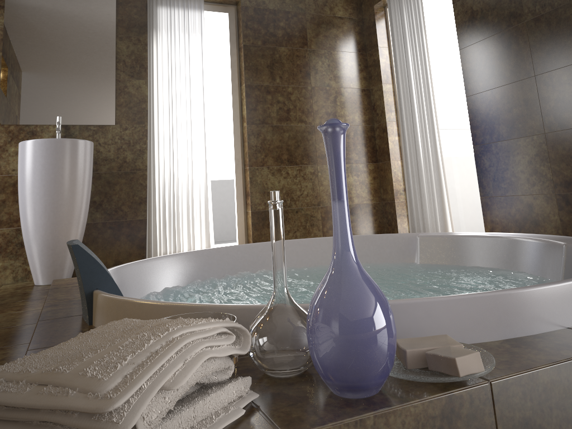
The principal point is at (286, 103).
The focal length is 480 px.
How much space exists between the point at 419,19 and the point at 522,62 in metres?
1.05

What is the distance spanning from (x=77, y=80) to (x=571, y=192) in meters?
3.37

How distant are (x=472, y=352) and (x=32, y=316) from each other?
1.98 meters

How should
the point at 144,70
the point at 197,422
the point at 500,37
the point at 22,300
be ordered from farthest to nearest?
the point at 144,70 → the point at 500,37 → the point at 22,300 → the point at 197,422

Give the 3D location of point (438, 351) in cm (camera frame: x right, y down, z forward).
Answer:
(24, 38, 75)

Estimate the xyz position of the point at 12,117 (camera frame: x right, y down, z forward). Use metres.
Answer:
(-1.93, 0.10, 3.39)

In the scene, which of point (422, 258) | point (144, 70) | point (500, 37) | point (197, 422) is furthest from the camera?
point (144, 70)

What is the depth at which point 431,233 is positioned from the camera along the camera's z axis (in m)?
2.44

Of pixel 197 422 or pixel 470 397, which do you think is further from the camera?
pixel 470 397

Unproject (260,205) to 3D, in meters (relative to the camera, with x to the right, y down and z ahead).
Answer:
(-0.21, 0.84, 3.97)

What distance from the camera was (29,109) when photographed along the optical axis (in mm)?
3447

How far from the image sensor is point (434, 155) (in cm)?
371

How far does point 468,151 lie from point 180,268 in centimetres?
299

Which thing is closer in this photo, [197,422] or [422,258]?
[197,422]

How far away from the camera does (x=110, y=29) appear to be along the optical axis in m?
3.79

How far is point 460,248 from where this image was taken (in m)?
2.22

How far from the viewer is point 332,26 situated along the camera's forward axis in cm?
463

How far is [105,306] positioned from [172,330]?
68cm

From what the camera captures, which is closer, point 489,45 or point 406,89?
point 489,45

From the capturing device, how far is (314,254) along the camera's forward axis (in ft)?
8.32

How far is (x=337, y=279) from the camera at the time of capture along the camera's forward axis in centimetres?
72

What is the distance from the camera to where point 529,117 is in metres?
3.00

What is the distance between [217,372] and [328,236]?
3.58 m
